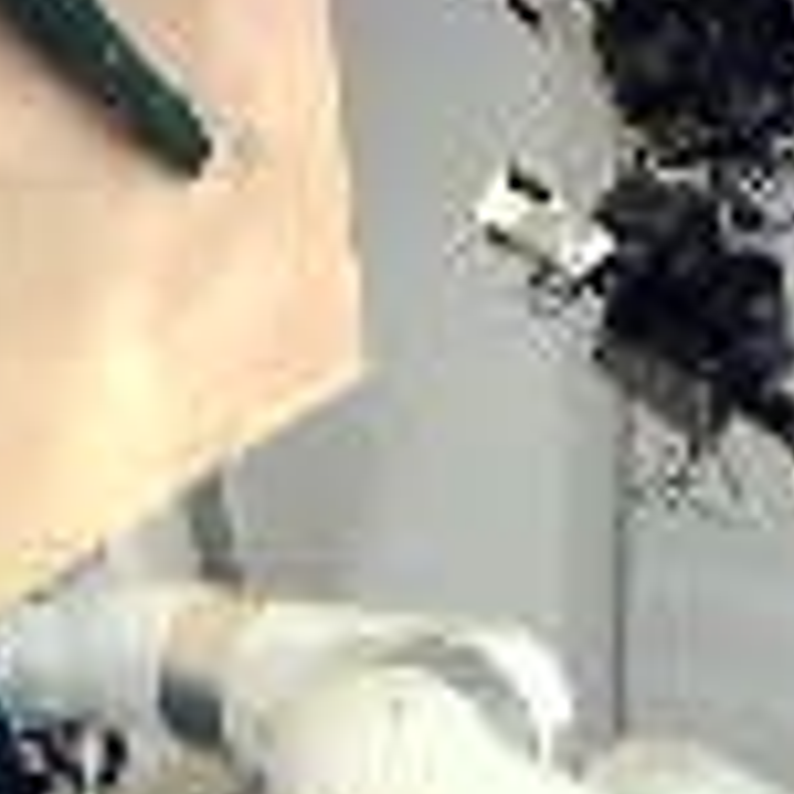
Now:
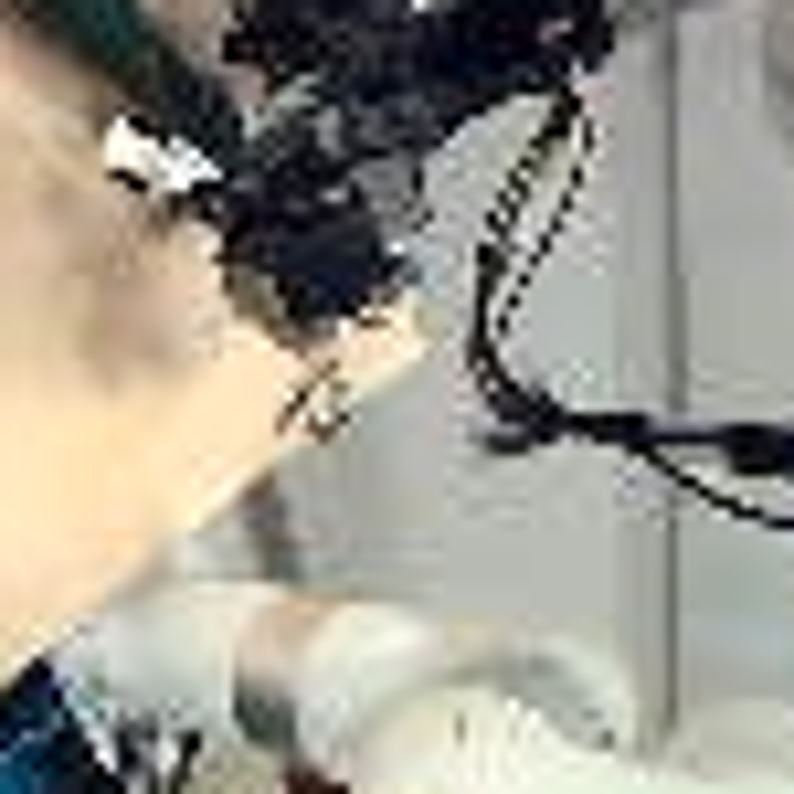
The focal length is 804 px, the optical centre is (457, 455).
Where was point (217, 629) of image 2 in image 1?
[145, 625]
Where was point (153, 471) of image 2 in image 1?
[94, 469]
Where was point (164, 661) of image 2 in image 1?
[90, 655]
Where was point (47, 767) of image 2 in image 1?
out of view
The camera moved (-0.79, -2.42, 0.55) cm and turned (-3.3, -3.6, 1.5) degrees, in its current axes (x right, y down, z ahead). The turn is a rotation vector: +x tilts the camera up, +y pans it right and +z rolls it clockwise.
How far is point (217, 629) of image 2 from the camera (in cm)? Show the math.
Match in image 1: (145, 625)
Lens distortion: too large to triangulate
Depth ≈ 41.1 cm
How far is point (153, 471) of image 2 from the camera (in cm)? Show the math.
Match in image 1: (94, 469)
Lens distortion: too large to triangulate
Depth ≈ 43.6 cm
